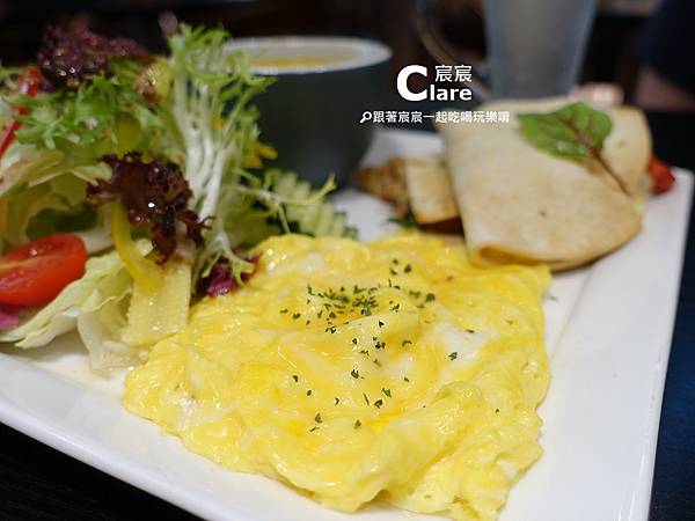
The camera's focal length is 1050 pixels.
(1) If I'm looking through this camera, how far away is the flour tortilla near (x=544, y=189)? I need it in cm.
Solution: 49.9 cm
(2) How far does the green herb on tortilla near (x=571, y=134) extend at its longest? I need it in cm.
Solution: 6.5 cm
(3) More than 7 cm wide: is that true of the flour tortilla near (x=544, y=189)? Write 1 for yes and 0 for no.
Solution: 1
